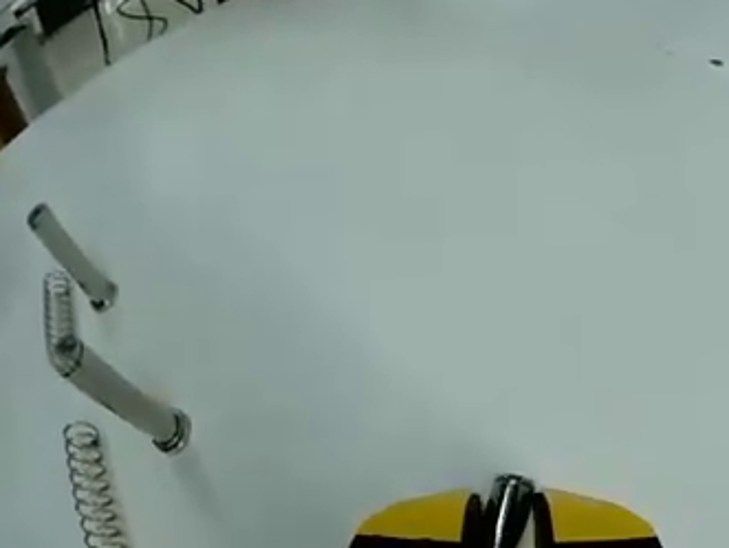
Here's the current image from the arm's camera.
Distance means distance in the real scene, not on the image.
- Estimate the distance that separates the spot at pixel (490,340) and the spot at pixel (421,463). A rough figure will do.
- 5 centimeters
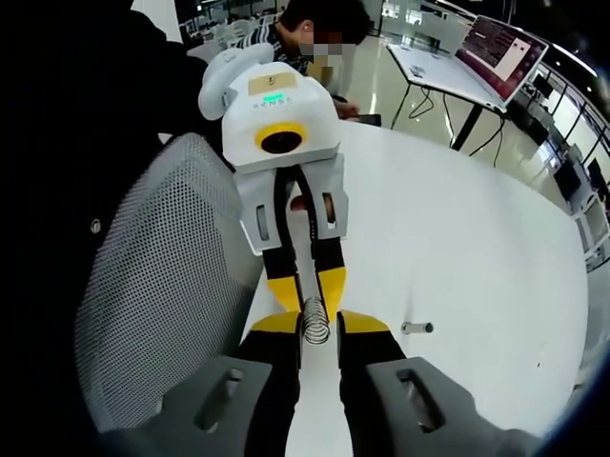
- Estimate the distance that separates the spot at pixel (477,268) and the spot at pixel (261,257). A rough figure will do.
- 33 centimeters
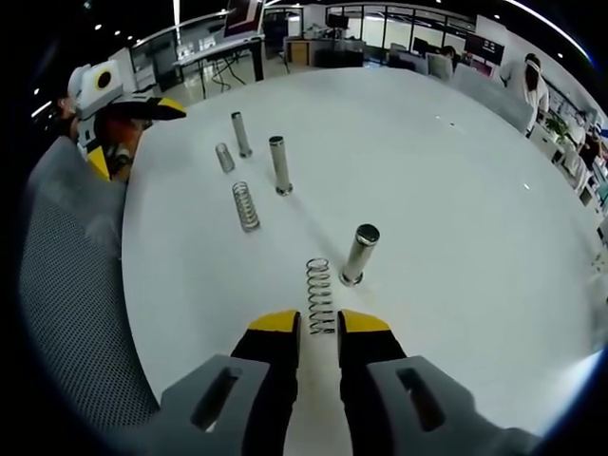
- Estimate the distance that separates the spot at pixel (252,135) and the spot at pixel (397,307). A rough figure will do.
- 28 centimeters
